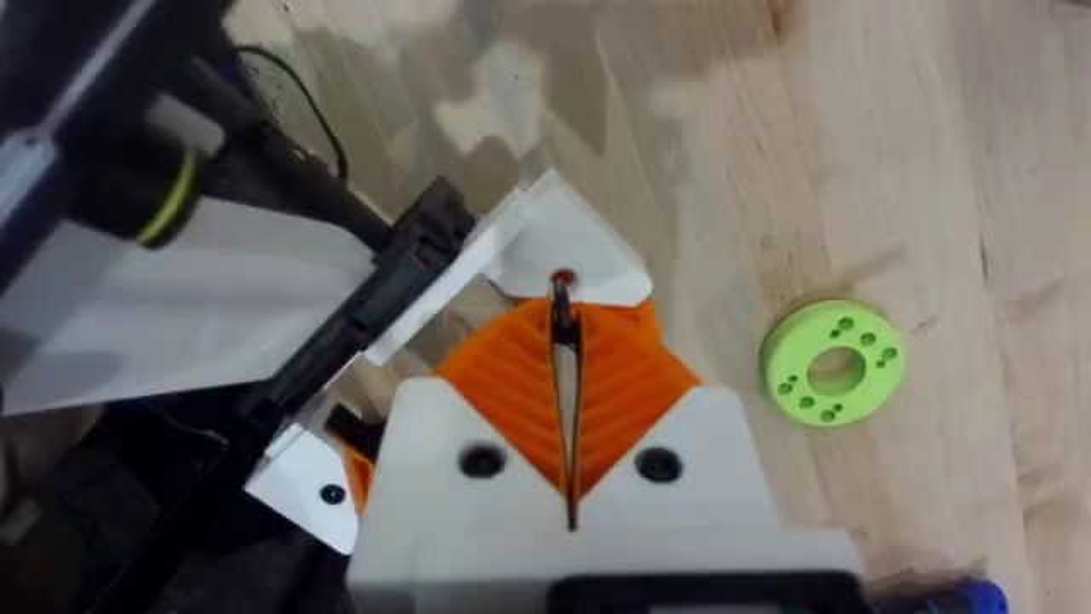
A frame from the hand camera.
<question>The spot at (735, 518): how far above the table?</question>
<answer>About 12 inches.</answer>
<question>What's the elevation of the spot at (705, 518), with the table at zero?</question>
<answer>About 12 inches.</answer>
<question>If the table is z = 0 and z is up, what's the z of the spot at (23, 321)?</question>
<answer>About 11 inches.</answer>
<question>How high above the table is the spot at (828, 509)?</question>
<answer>About 0 inches.</answer>
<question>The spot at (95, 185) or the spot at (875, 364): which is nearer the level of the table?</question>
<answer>The spot at (875, 364).</answer>
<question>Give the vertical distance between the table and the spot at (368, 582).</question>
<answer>About 12 inches.</answer>
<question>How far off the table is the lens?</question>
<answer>About 15 inches.</answer>
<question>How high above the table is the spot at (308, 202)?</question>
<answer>About 7 inches.</answer>
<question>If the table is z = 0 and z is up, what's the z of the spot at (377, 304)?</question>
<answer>About 8 inches.</answer>
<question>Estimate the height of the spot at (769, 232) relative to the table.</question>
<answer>About 0 inches.</answer>
